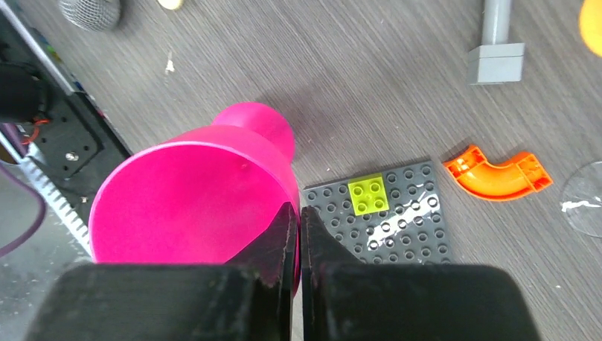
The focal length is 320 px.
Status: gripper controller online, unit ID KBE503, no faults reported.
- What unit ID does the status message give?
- The unit ID is KBE503.
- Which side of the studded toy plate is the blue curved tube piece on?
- The curved tube piece is orange, not blue, and it lies to the right of the studded plate.
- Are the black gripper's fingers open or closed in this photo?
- Closed, or very nearly closed
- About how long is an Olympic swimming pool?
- 50 metres
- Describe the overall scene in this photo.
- A black two-fingered gripper reaches over a grey wood-grain surface, with its fingertips at the rim of a bright pink cup-like object. Nearby are a grey studded toy plate with a lime-green brick on it, an orange curved tube piece and a grey hammer-shaped piece. Something clear and rounded sits at the right edge, and dark equipment is visible on the left.
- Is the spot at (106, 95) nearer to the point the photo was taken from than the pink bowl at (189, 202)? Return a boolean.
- False
